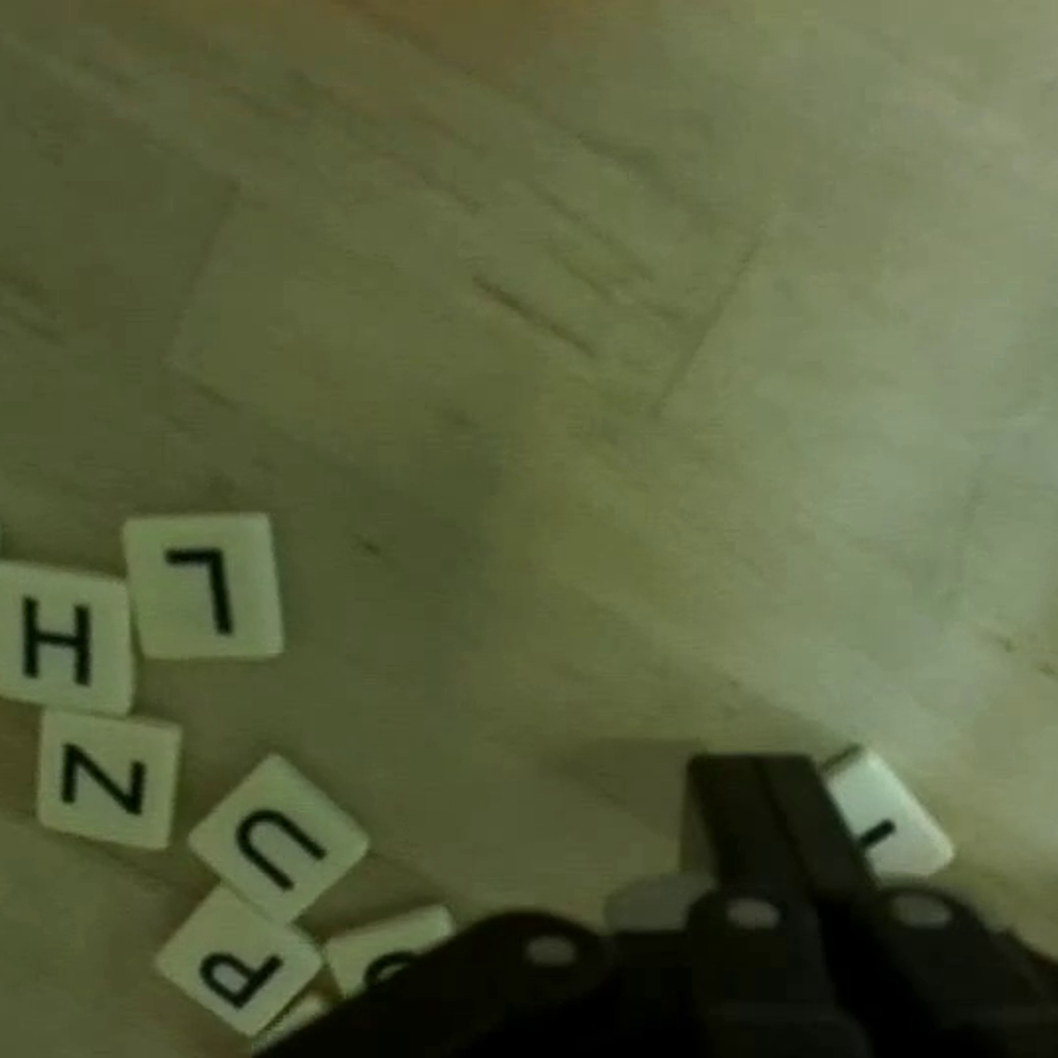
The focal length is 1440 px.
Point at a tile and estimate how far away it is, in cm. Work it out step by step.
Pixel: (276, 840)
Edges: (231, 793), (327, 889)
Span in pixels = √((327 - 231)² + (889 - 793)²) = 136 px
True span ≈ 1.9 cm
Depth = focal length × true span / span in pixels = 1440 × 1.9 / 136 = 20.1 cm
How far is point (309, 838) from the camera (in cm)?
19.6
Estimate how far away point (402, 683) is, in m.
0.190
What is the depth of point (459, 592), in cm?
18.4
